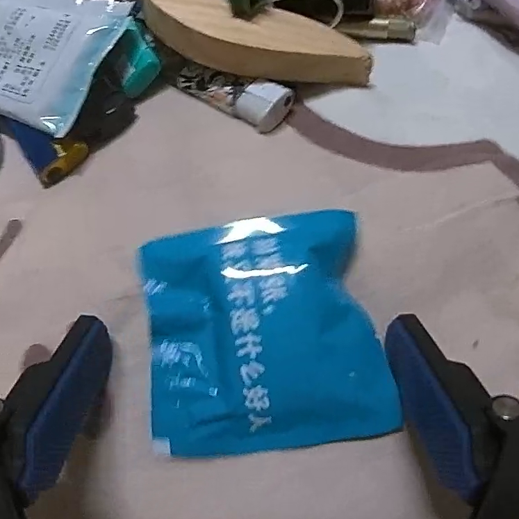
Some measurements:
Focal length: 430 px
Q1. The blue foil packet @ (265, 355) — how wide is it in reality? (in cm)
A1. Best guess: 5.9 cm.

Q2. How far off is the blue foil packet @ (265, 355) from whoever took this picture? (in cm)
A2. Estimated at 9.9 cm.

